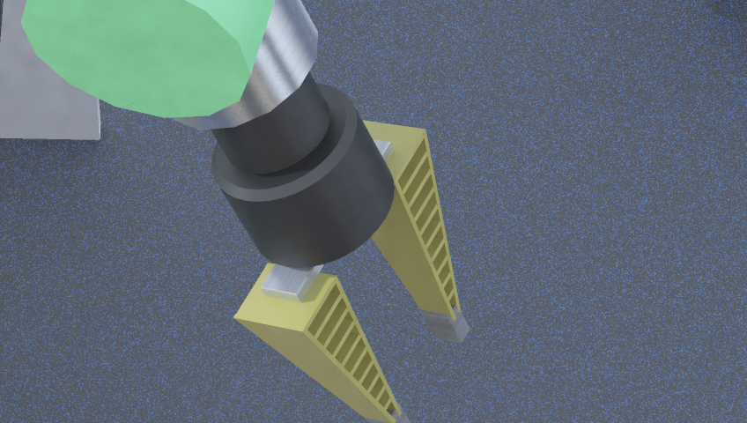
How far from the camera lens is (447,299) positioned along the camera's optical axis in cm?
124.7

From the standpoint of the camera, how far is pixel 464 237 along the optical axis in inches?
100.19

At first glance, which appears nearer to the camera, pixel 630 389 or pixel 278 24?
pixel 278 24

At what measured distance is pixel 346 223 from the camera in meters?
1.137

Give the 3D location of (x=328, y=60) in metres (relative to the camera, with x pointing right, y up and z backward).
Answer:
(-0.046, 0.152, -2.643)

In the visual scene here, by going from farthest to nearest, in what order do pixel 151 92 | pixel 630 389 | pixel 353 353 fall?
1. pixel 630 389
2. pixel 353 353
3. pixel 151 92

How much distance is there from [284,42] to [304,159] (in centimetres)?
6.8

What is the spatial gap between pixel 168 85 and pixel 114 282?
1461 millimetres

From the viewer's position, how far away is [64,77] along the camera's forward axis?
106.8 cm

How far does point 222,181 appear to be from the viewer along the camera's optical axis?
3.728ft

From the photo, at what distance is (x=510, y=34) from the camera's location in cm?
266.9

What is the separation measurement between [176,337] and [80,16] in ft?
4.796

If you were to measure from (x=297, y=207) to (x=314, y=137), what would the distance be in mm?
31

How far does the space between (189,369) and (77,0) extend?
1.458 metres

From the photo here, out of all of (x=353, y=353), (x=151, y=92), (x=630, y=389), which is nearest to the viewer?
(x=151, y=92)

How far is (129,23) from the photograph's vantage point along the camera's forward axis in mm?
1023

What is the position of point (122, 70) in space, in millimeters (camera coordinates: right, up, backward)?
(-101, 56, -1053)

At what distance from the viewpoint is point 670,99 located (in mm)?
2638

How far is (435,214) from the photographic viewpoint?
1.225 metres

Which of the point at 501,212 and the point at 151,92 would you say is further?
the point at 501,212

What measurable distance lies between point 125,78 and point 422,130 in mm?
185

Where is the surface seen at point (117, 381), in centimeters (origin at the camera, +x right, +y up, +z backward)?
(-23.9, -15.8, -244.8)

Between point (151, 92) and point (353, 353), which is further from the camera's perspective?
point (353, 353)
